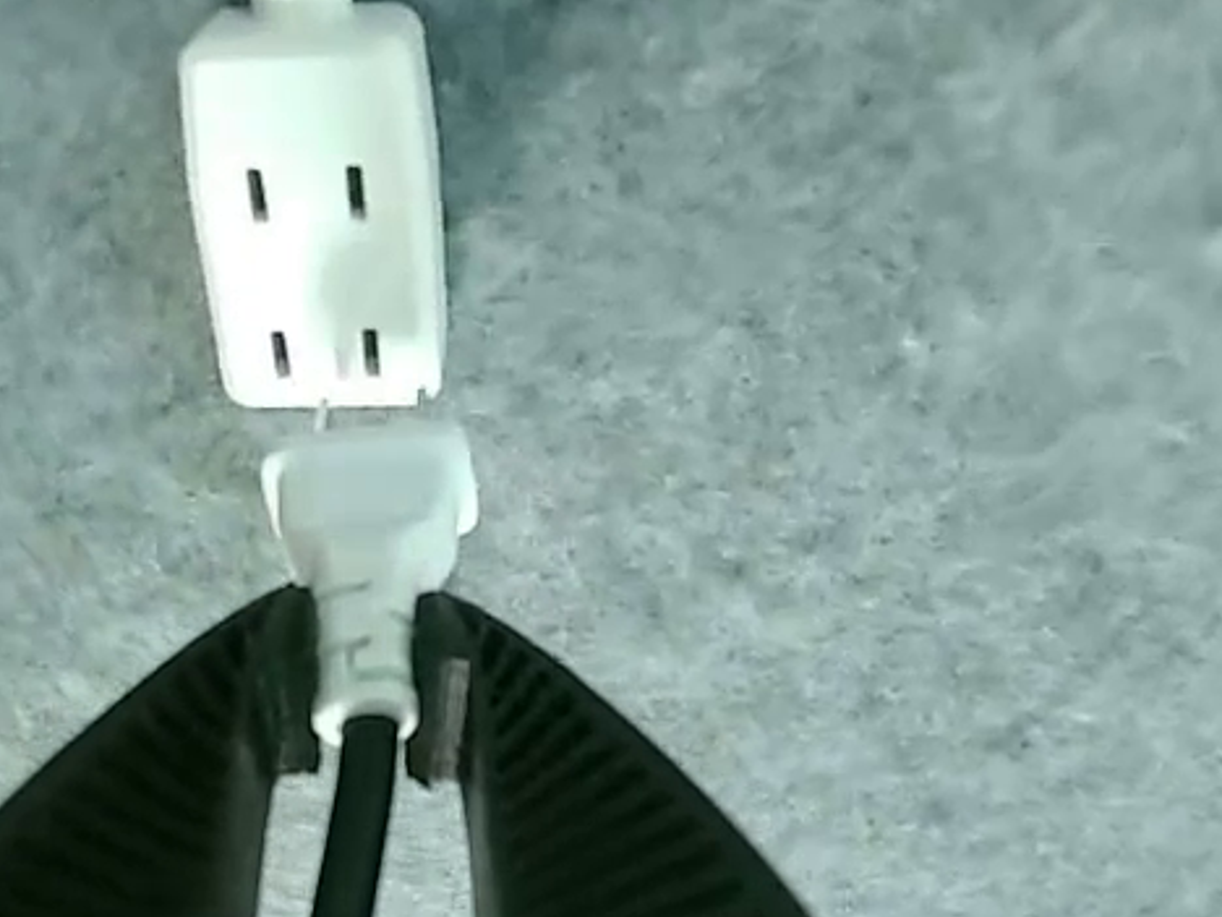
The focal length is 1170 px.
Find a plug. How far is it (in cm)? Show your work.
Location: (304, 84)
Endpoints: (190, 189), (437, 171)
Apparent span = sqrt((437 - 190)**2 + (189 - 171)**2) = 248 px
Physical span ~ 3.0 cm
Depth = focal length * physical span / apparent span = 1170 * 3.0 / 248 = 14.2 cm
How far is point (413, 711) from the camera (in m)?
0.115
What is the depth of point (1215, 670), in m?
0.188
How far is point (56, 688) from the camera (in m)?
0.207
